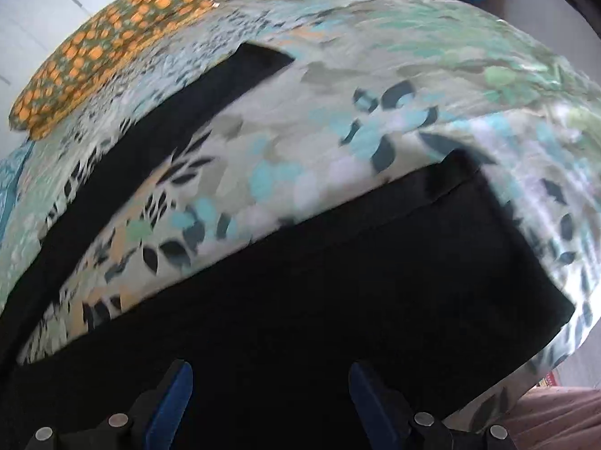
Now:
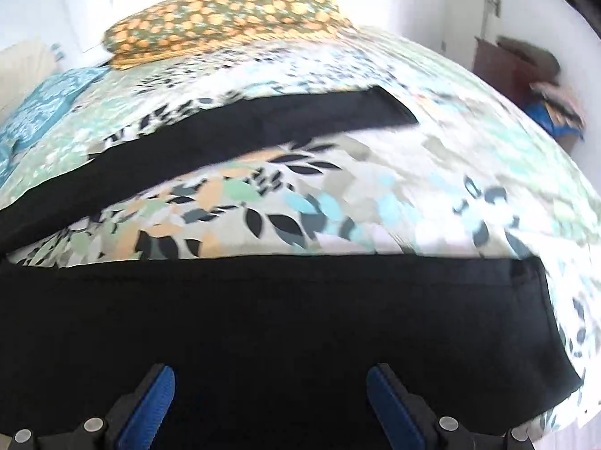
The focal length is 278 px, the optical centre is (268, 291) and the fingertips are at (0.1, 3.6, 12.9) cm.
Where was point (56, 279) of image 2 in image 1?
[52, 364]
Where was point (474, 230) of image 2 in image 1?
[372, 153]
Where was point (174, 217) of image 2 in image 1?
[100, 279]
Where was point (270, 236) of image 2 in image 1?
[164, 267]
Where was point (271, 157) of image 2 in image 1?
[158, 178]
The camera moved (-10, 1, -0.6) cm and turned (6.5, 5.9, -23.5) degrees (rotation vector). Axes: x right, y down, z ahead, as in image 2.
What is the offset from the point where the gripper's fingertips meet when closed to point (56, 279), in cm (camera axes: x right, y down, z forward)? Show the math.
Match in image 1: (52, 364)
Lens distortion: too large to triangulate
Estimated depth ≈ 21.7 cm
Right of the camera ≈ -21.2 cm
Down from the camera ≈ -1.3 cm
From the fingertips = (right, down, depth) - fingertips = (-21.2, -1.3, 21.7) - (0.1, 3.6, 12.9) = (-21.3, -4.9, 8.8) cm
Between the fingers? no
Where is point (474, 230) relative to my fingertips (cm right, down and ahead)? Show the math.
Match in image 1: (372, 153)
Lens distortion: too large to triangulate
Estimated depth ≈ 19.7 cm
Right of the camera ≈ 18.7 cm
Down from the camera ≈ -5.6 cm
From the fingertips = (right, down, depth) - fingertips = (18.7, -5.6, 19.7) - (0.1, 3.6, 12.9) = (18.6, -9.2, 6.8) cm
Between the fingers? no
